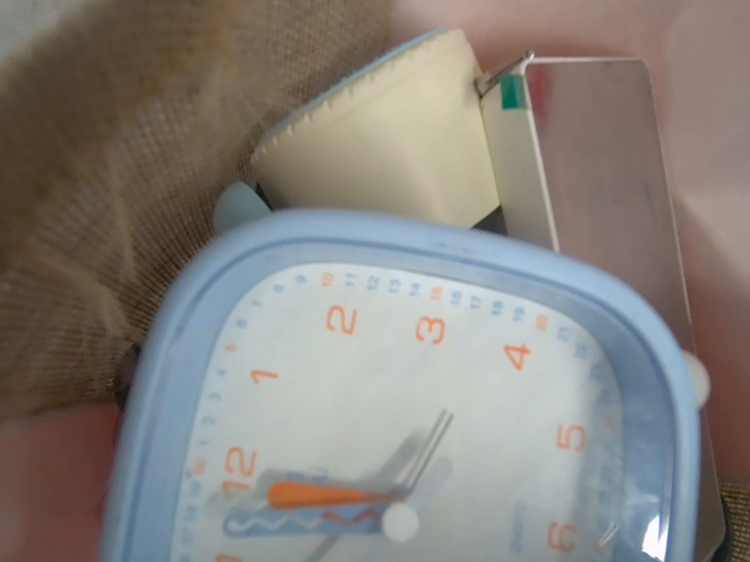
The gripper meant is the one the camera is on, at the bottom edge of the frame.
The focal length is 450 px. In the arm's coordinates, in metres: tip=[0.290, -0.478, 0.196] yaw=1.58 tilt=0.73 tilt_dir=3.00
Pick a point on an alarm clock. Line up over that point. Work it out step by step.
Alarm clock: pixel (396, 490)
Going straight down, the gripper lands at: (404, 561)
Offset right in the picture ≈ -0.005 m
Offset up in the picture ≈ 0.016 m
Picture right, in the arm's axes = (cos(yaw), sin(yaw)) = (cos(1.58), sin(1.58)) = (-0.009, 1.000)
Picture up, in the arm's axes = (-sin(yaw), cos(yaw)) = (-1.000, -0.009)
Move = offset right · picture right + offset up · picture up = -0.005 · (-0.009, 1.000) + 0.016 · (-1.000, -0.009) = (-0.016, -0.005) m
Target = tip + move = (0.290, -0.478) + (-0.016, -0.005) = (0.274, -0.483) m
Length of the move = √((-0.016)² + (-0.005)²) = 0.017 m
Lined up to begin with (within 0.02 m)? 0.017 < 0.02, so yes
